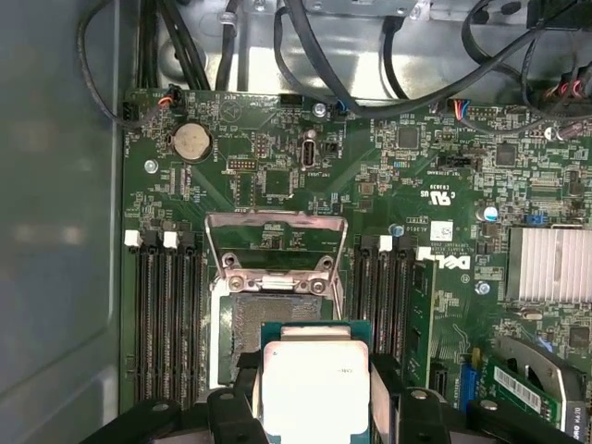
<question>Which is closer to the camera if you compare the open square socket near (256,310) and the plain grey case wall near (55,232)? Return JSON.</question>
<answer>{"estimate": "plain grey case wall"}</answer>
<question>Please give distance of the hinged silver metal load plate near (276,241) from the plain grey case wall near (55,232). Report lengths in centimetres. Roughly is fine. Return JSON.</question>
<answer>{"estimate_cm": 11}</answer>
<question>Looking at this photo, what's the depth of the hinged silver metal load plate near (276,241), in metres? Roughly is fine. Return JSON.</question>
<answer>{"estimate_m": 0.21}</answer>
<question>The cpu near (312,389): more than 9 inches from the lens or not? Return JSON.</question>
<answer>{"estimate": false}</answer>
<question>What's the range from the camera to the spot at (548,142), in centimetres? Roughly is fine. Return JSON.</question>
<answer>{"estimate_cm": 22}</answer>
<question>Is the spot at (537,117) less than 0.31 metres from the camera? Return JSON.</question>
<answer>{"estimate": true}</answer>
